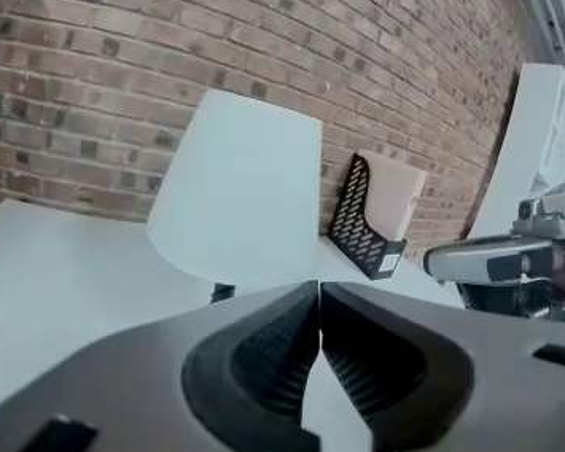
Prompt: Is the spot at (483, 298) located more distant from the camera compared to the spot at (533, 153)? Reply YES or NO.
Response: NO.

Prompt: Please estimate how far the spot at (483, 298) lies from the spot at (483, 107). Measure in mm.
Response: 1262mm.

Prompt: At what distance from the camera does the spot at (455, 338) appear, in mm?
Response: 53mm.

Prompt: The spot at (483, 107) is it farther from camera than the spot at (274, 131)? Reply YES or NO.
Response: YES.

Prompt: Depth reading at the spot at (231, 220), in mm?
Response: 221mm.

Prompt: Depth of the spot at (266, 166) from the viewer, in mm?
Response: 220mm.

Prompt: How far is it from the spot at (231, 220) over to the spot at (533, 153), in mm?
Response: 1566mm.

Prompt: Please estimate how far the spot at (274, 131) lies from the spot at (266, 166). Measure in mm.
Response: 35mm.

